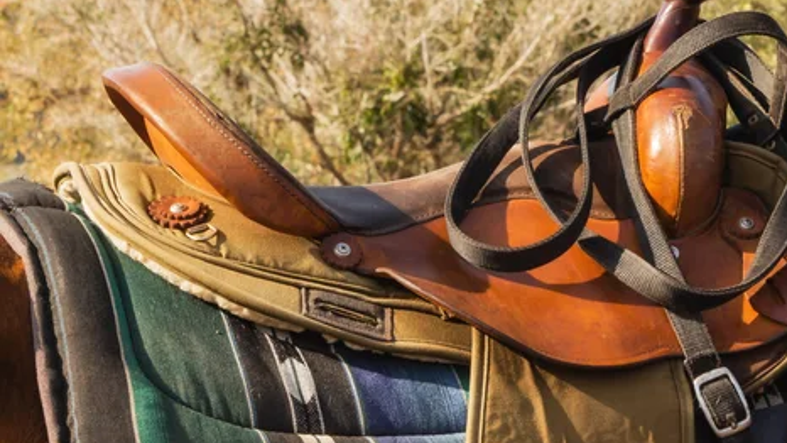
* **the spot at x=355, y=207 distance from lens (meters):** 1.30
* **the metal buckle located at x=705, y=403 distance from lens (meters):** 1.23
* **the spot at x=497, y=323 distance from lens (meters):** 1.23
